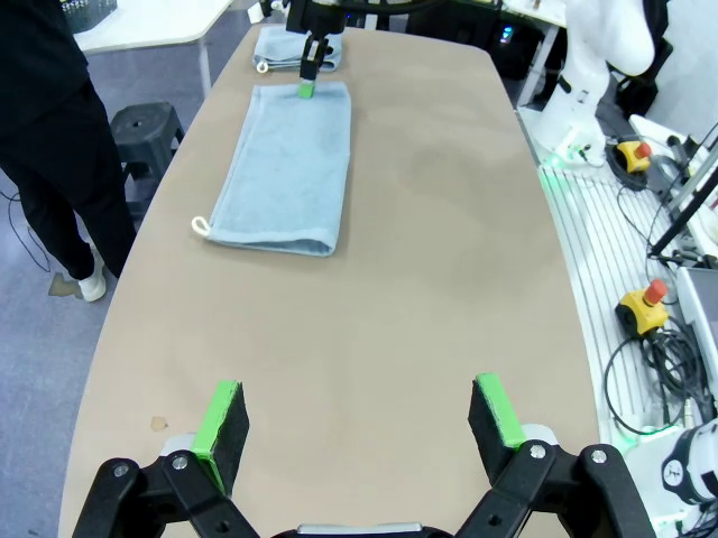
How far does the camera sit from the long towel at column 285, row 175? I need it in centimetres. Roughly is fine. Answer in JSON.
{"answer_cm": 57}
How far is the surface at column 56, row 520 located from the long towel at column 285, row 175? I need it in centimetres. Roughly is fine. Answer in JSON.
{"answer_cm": 136}
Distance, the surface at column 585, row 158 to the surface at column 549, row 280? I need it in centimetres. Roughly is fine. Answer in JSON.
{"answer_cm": 55}
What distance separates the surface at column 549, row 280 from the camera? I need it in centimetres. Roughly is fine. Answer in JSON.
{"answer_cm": 52}
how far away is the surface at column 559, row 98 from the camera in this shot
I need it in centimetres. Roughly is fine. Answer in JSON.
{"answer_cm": 81}
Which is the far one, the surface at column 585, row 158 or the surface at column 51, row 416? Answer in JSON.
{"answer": "surface at column 51, row 416"}
